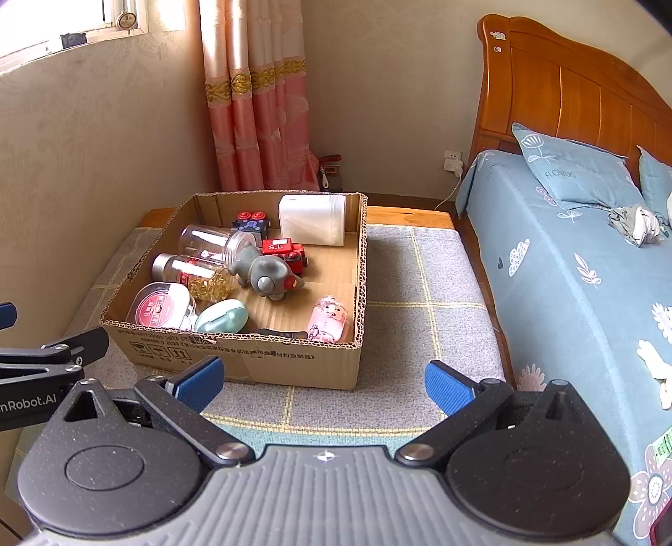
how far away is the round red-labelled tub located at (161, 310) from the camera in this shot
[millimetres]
290 millimetres
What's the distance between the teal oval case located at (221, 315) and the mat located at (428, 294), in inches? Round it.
10 inches
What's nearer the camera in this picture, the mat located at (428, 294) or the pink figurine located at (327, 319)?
the pink figurine
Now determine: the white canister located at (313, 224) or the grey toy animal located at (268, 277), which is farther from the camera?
the white canister
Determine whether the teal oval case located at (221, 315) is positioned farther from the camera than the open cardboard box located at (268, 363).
yes
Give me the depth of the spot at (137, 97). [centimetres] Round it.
42 centimetres
